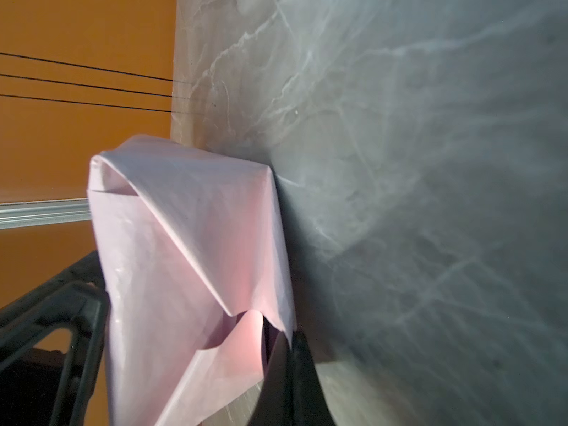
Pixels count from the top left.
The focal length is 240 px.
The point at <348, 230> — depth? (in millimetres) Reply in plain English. Roughly 87 mm from the viewpoint.
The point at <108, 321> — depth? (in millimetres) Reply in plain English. Roughly 103 mm from the viewpoint.
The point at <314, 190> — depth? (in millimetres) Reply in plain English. Roughly 102 mm from the viewpoint.
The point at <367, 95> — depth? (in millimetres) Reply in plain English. Roughly 74 mm from the viewpoint.
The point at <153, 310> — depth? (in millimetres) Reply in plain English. Roughly 105 mm from the viewpoint.
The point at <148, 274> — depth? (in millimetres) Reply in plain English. Roughly 102 mm from the viewpoint.
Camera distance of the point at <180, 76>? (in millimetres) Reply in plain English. The point at <180, 76> sits about 358 mm away.
